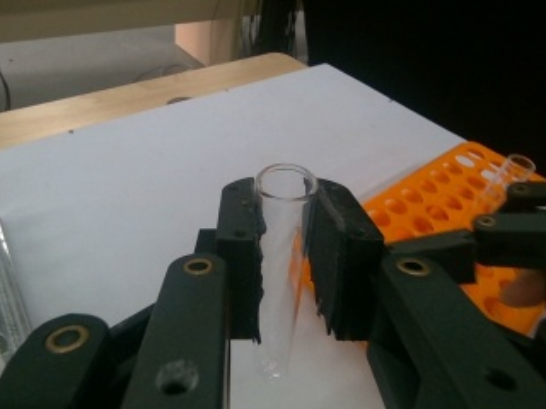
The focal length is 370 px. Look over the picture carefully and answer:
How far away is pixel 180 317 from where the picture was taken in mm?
58

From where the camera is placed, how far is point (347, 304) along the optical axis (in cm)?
8.3

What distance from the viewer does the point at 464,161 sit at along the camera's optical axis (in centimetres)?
36.7

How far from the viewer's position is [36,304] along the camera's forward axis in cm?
22.9

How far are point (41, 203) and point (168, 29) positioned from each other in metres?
2.383

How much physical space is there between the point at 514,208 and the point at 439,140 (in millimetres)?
346

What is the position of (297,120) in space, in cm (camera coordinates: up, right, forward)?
(10.2, 2.9, 45.3)

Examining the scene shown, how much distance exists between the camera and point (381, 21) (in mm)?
1149

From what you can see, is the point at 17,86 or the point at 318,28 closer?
the point at 318,28

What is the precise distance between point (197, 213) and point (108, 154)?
4.59 inches

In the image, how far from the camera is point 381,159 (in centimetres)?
42.0

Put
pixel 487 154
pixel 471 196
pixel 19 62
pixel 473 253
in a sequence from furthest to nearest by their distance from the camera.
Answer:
pixel 19 62, pixel 487 154, pixel 471 196, pixel 473 253

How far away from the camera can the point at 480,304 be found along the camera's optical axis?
236 millimetres

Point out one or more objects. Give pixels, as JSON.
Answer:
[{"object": "clear glass test tube", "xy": [280, 247]}]

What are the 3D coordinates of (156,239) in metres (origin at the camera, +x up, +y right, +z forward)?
(-0.028, -0.092, 0.286)

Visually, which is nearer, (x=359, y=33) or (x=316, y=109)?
(x=316, y=109)

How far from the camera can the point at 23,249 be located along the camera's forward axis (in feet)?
0.839

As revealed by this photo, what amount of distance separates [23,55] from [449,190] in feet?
7.299
